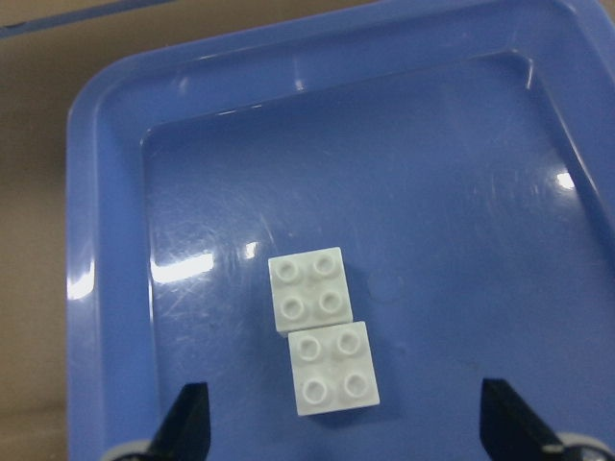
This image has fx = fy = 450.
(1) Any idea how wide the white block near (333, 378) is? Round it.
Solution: approximately 4 cm
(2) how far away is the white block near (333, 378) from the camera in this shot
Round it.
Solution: approximately 21 cm
